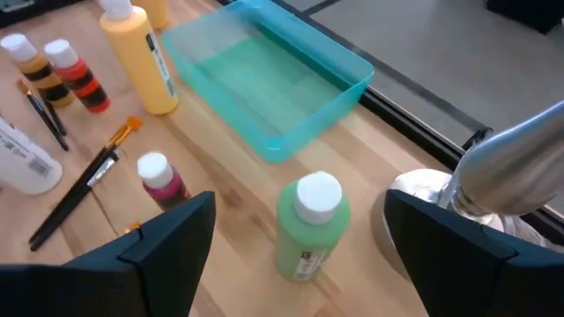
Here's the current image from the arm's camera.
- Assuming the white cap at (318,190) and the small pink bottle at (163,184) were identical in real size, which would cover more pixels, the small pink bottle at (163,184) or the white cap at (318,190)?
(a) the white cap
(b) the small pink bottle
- a
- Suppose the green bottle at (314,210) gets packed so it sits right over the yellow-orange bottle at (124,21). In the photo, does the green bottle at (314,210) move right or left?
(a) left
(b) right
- a
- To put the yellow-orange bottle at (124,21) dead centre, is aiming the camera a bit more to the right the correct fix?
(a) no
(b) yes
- a
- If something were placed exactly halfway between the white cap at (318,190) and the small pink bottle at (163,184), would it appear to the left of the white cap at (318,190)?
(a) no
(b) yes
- b
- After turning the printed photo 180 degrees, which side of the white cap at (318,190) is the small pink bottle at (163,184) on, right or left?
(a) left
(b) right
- b
